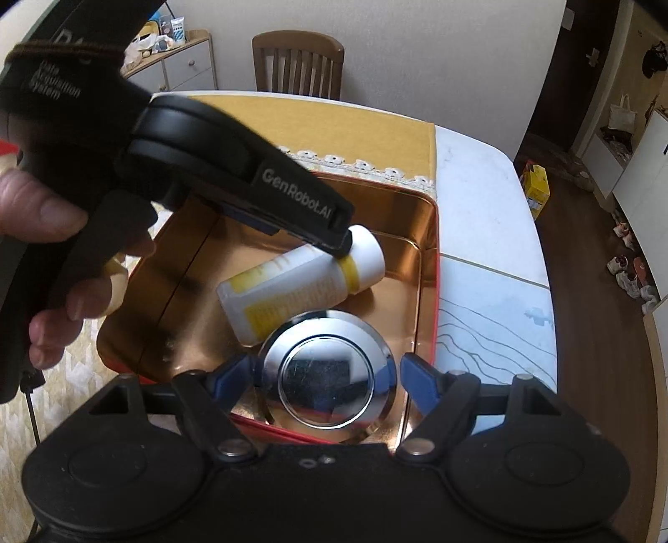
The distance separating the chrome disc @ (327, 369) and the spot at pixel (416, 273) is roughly 5.6 inches.
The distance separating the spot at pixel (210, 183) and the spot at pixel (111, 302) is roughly 3.1 inches.
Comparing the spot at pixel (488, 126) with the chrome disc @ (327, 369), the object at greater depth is the spot at pixel (488, 126).
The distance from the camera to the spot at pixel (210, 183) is 3.0 inches.
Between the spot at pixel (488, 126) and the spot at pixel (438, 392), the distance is 48.3 inches.
